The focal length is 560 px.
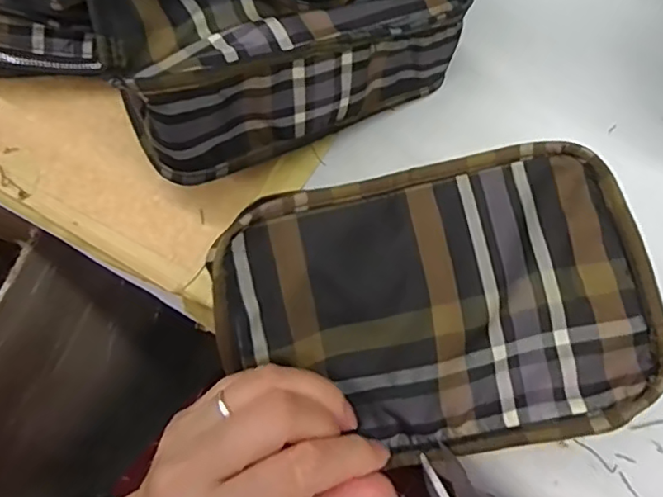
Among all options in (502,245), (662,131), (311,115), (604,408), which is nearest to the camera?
(604,408)

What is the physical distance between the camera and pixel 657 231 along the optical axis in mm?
305

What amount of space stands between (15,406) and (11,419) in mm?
11

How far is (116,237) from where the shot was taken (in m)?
0.318

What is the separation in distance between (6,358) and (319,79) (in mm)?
349

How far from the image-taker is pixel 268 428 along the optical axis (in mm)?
227

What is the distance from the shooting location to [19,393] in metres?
0.493

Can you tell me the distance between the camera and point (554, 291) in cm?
23.7

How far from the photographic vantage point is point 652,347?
23.1cm

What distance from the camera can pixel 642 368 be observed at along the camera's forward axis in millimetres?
230

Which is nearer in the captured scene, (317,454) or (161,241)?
(317,454)

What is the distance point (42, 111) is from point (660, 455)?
38.6cm

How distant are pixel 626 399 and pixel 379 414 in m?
0.102

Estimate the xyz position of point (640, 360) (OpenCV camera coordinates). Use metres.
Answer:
(0.126, 0.044, 0.231)

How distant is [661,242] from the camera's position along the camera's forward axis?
0.302 m

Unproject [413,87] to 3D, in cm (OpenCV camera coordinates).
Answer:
(4.9, -9.7, 32.6)

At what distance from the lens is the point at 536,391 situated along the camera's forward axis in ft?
0.774

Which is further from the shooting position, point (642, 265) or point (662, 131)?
point (662, 131)

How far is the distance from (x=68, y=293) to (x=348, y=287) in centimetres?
34.9

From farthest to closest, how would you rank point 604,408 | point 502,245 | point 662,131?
1. point 662,131
2. point 502,245
3. point 604,408

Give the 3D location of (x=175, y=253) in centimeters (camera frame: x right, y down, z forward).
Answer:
(-8.3, 0.1, 31.0)

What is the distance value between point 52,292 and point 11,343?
0.051 metres

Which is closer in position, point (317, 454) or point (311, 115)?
point (317, 454)
